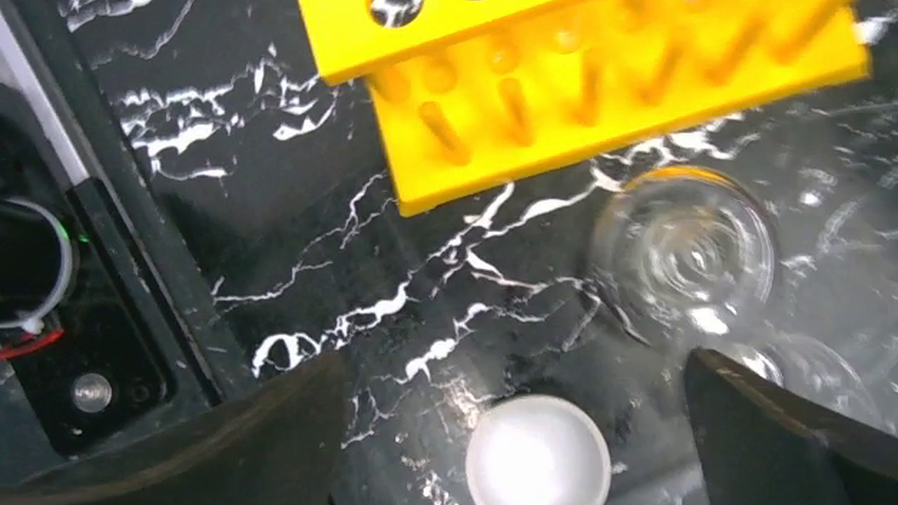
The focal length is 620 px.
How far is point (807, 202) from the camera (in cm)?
29.9
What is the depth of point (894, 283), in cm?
29.4
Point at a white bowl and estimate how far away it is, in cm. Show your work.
Pixel: (536, 451)
Opposite edges: (466, 470), (610, 470)
Size in pixels = 610 − 466 = 144 px
Actual size ≈ 6.5 cm
Distance = focal length × actual size ÷ size in pixels = 620 × 6.5 ÷ 144 = 28.0 cm
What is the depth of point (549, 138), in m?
0.296
